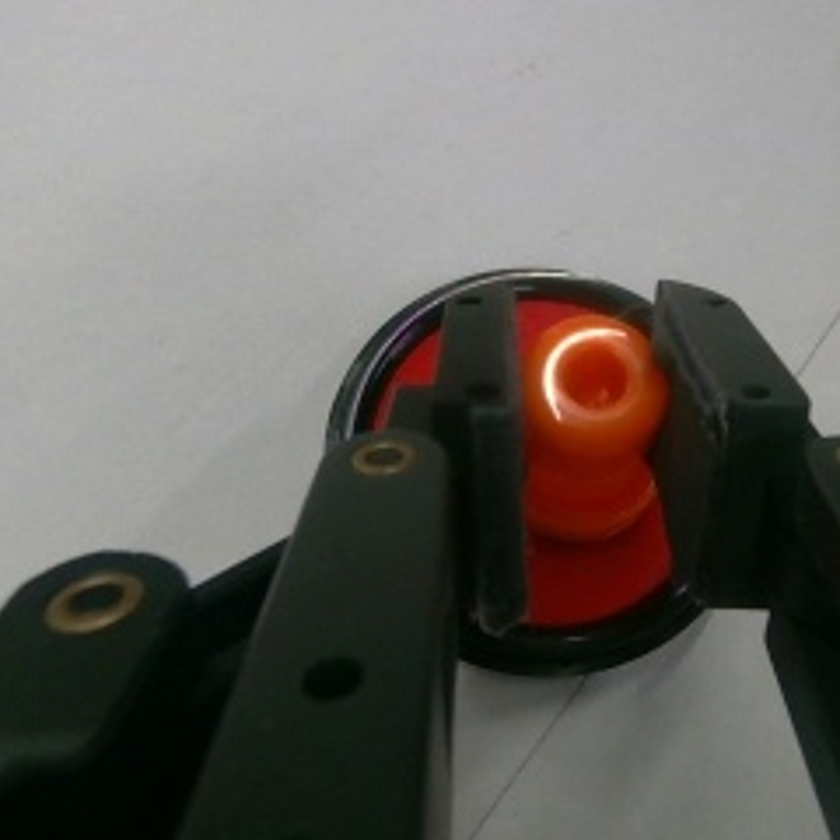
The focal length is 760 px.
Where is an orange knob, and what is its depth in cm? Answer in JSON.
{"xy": [589, 376], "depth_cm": 10.3}
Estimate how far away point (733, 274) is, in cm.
15.3
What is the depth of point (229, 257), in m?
0.143
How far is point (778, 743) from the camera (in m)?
0.119
